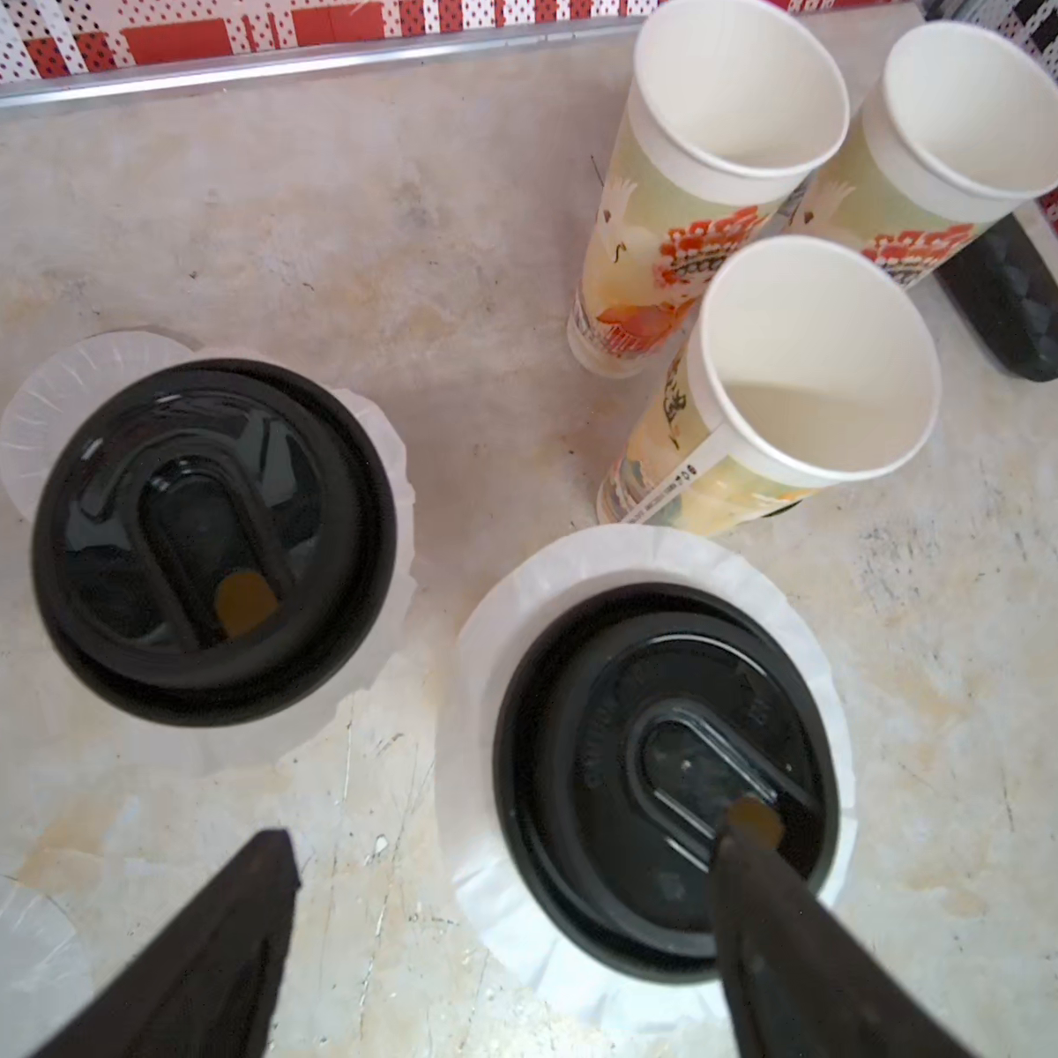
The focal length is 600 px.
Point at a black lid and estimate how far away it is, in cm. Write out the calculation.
Position in the image: (217, 509)
Edges: (214, 361), (214, 725)
Size in pixels = 725 − 361 = 364 px
Actual size ≈ 8.6 cm
Distance = focal length × actual size ÷ size in pixels = 600 × 8.6 ÷ 364 = 14.2 cm
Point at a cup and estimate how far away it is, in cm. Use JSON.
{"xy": [733, 119], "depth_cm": 26.9}
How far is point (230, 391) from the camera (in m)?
0.152
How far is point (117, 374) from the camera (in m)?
0.338
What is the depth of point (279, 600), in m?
0.141
